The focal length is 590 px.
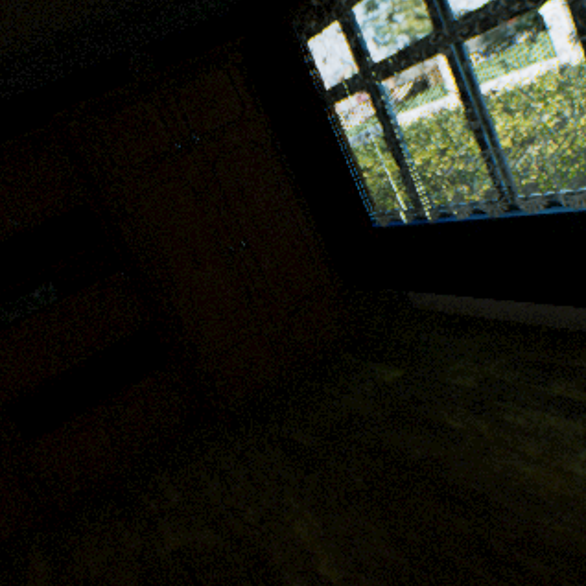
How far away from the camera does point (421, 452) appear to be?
3263 millimetres

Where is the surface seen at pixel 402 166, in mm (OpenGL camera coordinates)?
(822, 969, -4534)

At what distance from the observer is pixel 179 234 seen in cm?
425

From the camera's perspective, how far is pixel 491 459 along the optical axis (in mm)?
2977

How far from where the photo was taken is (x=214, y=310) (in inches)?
173

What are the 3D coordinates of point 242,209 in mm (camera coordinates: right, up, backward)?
(-397, 644, -4453)

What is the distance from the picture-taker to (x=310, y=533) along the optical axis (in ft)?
9.90

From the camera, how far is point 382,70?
4.17 meters

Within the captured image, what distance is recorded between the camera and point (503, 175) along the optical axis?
379cm

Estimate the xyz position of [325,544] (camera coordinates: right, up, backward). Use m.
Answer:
(0.15, -1.21, -2.90)

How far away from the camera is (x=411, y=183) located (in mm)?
4570

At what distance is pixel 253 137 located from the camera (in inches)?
175
